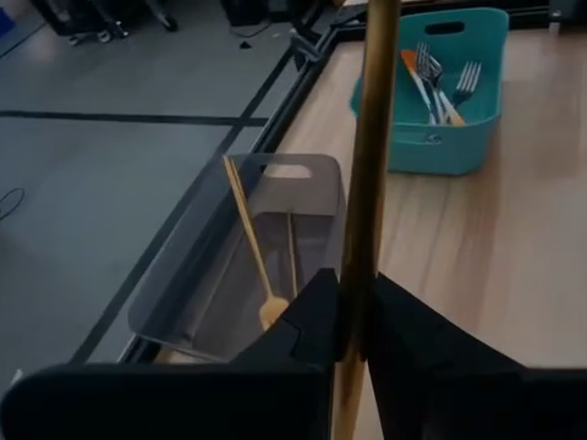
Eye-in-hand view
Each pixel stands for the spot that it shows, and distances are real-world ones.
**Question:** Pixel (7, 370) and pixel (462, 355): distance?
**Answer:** about 1.89 m

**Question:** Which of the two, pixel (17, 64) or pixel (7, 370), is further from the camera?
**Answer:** pixel (17, 64)

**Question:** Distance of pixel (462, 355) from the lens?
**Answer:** about 0.06 m

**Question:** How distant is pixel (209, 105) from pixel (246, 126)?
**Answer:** about 0.40 m

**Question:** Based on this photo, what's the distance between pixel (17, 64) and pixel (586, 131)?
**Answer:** about 4.76 m

